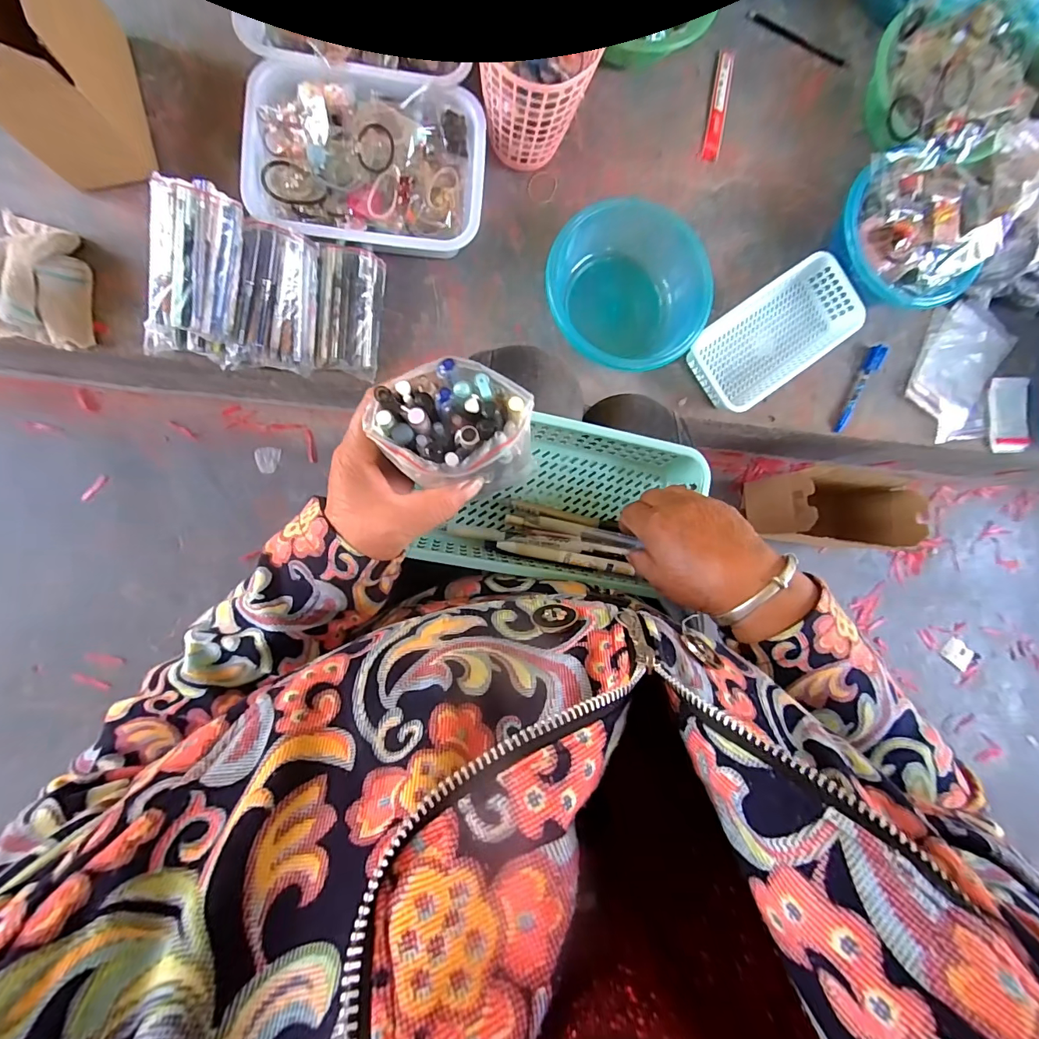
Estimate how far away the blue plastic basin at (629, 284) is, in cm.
62.8
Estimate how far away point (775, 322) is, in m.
0.649
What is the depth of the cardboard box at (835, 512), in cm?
80.3
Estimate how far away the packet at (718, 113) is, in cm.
68.5
